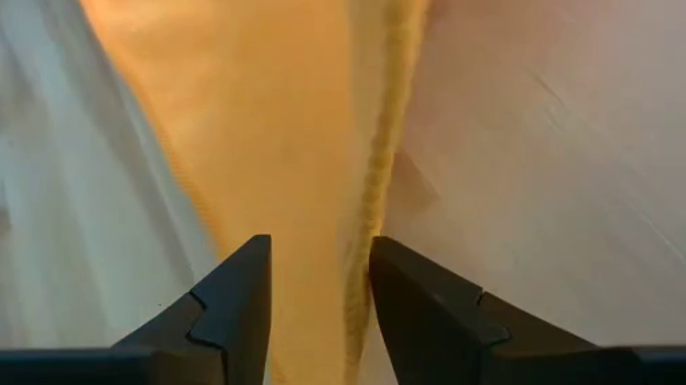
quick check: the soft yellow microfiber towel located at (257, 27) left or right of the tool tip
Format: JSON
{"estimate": "left"}
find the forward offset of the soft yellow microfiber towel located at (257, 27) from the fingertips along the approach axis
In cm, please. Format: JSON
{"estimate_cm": 8.8}
